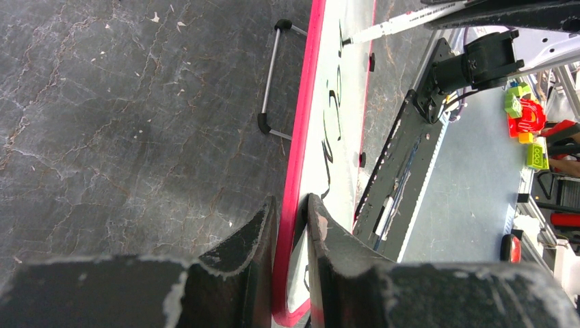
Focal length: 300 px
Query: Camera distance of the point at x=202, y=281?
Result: approx. 4.0 cm
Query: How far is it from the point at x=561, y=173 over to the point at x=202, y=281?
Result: approx. 418.0 cm
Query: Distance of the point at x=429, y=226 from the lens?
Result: approx. 54.8 cm
